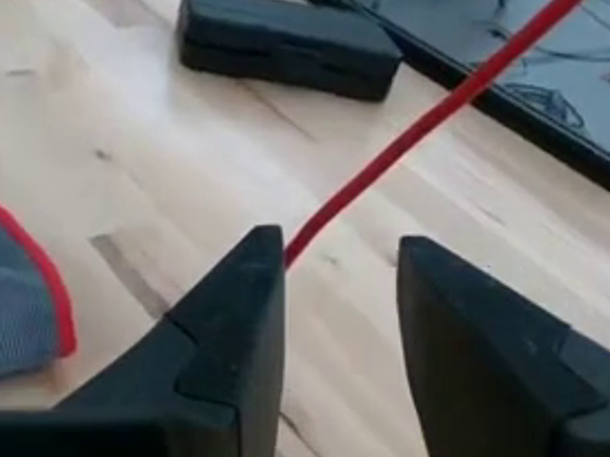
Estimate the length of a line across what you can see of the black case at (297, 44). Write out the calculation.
Physical span: about 16.0 cm
Edge pixels: (178, 21), (396, 64)
Span in the image = sqrt((396 - 178)^2 + (64 - 21)^2) = 222 px
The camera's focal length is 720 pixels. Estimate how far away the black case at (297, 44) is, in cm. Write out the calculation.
Depth = focal length * physical span / span in the image = 720 * 16.0 / 222 = 51.9 cm
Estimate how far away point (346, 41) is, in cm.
52.0
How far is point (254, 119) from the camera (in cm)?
46.5
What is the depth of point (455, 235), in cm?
40.9
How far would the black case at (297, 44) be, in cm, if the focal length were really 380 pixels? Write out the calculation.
Depth = focal length * physical span / span in the image = 380 * 16.0 / 222 = 27.4 cm
